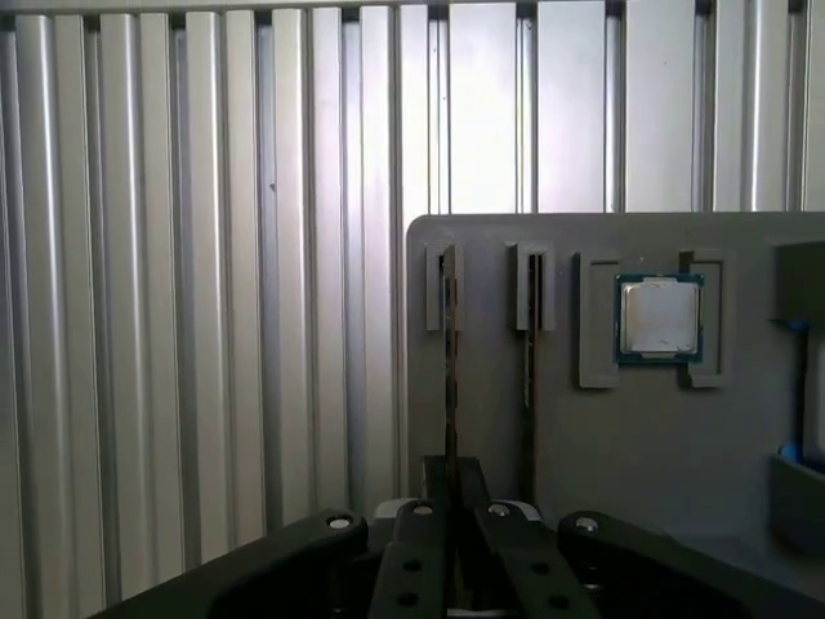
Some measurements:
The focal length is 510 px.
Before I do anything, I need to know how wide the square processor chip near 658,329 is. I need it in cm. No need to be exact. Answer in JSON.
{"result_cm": 3}

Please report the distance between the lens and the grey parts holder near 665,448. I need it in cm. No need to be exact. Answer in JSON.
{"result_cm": 22}

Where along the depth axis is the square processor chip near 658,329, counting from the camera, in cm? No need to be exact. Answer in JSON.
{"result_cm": 21}

